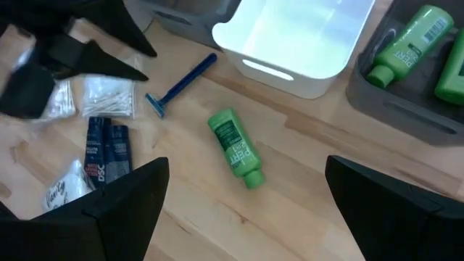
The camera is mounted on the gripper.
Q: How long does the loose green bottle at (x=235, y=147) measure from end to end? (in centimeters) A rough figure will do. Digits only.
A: 10
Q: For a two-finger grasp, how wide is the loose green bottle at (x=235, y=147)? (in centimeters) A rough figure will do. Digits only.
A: 3
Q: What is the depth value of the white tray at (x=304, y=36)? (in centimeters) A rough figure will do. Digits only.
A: 31
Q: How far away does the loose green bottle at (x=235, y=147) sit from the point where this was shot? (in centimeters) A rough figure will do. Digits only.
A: 27
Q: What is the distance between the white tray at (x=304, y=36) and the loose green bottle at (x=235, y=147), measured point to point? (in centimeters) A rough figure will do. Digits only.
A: 17
